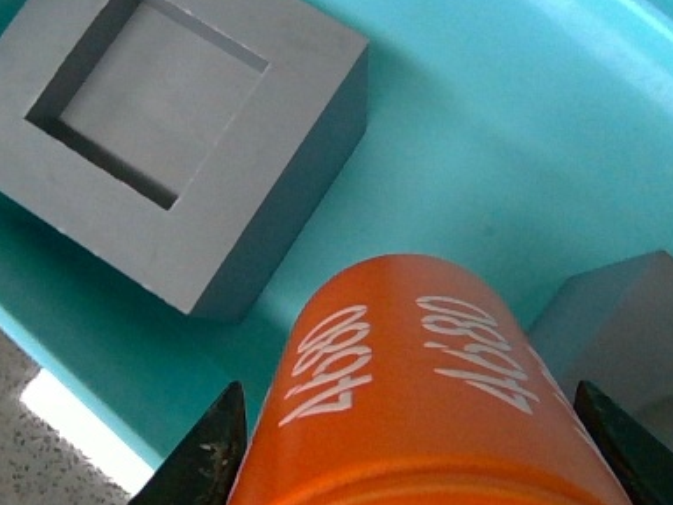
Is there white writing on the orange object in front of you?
Yes, it has white numbers printed on it.

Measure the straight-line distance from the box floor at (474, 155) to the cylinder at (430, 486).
approx. 8.8 inches

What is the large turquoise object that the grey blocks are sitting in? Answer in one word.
Bin

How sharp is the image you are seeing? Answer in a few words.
Slightly soft and grainy

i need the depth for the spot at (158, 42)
approx. 8.4 inches

